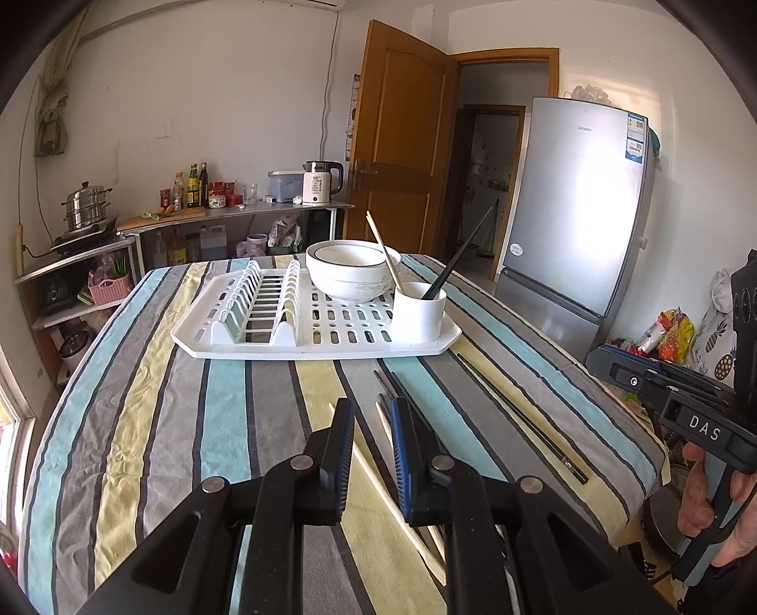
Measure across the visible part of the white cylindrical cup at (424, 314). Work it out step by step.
Physical size ≈ 6.5 cm
Endpoints: (392, 309), (442, 317)
Apparent size = √((442 − 392)² + (317 − 309)²) = 51 px
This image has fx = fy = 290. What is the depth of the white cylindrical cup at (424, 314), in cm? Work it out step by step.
Distance = focal length × physical size / apparent size = 290 × 6.5 / 51 = 37.0 cm
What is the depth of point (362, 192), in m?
1.57
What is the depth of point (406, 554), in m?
0.16
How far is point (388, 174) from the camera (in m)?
1.60
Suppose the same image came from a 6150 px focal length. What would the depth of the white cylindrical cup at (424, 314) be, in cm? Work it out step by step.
Distance = focal length × physical size / apparent size = 6150 × 6.5 / 51 = 783.8 cm
